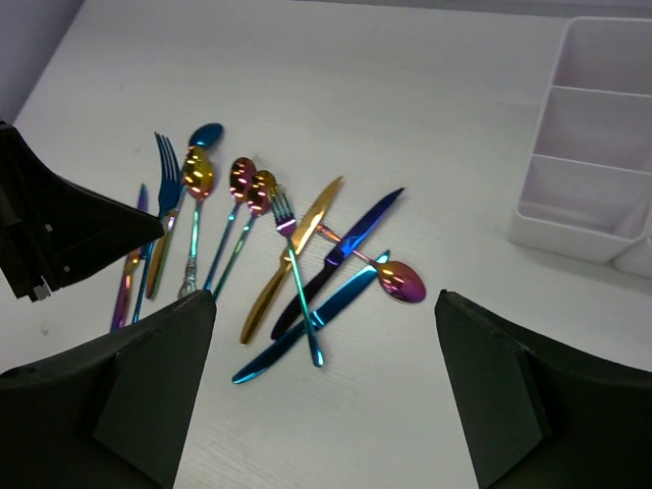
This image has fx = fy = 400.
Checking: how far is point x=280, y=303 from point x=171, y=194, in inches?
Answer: 8.7
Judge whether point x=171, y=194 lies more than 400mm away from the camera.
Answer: Yes
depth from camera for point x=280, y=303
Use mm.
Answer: 443
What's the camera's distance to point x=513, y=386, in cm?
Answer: 8.5
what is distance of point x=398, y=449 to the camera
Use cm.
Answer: 36.7
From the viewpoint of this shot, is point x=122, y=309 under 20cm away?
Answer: No
